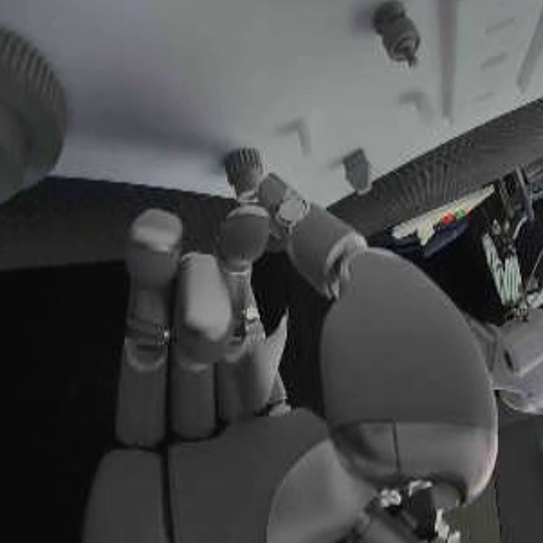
<question>The small peg at [240, 168] to the spot at pixel [410, 242], how far in m?</question>
<answer>1.806</answer>
<question>Where along the depth axis is the small peg at [240, 168], counting from the camera in m?</question>
<answer>0.127</answer>
<question>Tell me: the spot at pixel [410, 242] or the spot at pixel [96, 141], which is nearer the camera?</question>
<answer>spot at pixel [96, 141]</answer>
<question>the depth at the spot at pixel [350, 17] in m?</question>
<answer>0.067</answer>
<question>Between the spot at pixel [195, 244] and the spot at pixel [264, 152], which is nearer the lens?</question>
<answer>spot at pixel [264, 152]</answer>
<question>From the camera, how far is the spot at pixel [376, 73] in m?</question>
<answer>0.095</answer>
